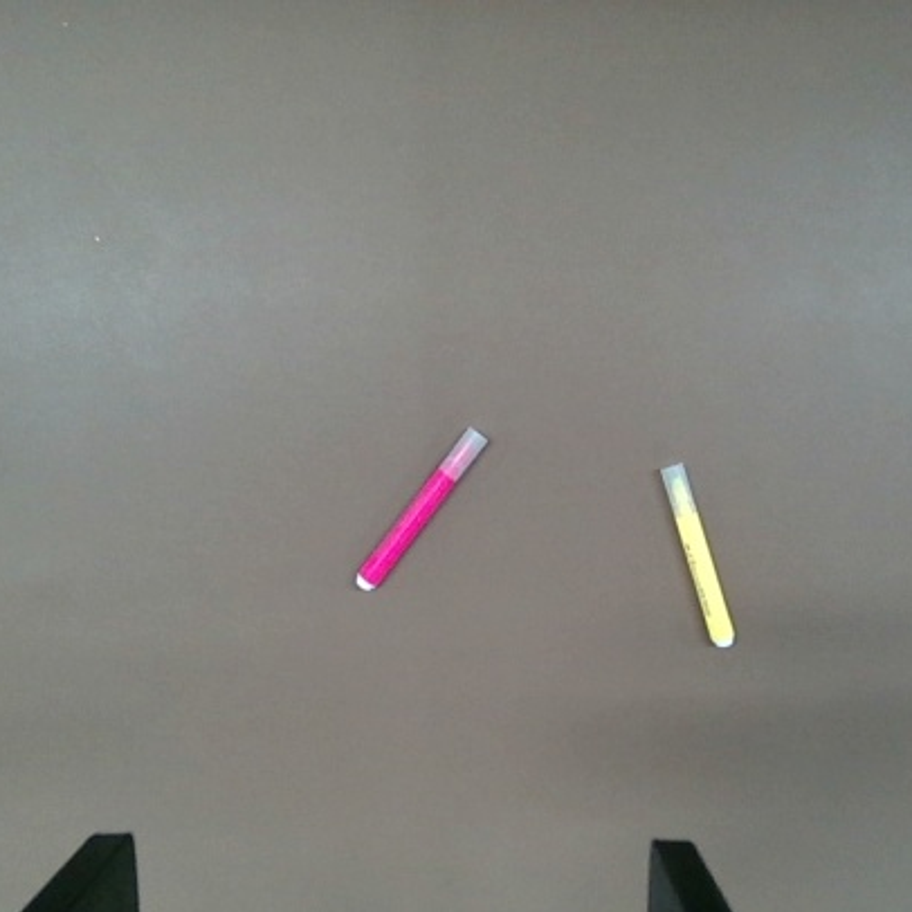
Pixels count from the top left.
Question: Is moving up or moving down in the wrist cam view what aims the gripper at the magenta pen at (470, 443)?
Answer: up

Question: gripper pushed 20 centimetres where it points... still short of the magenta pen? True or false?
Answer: true

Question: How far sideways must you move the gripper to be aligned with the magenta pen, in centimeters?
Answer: 2.2 centimetres right

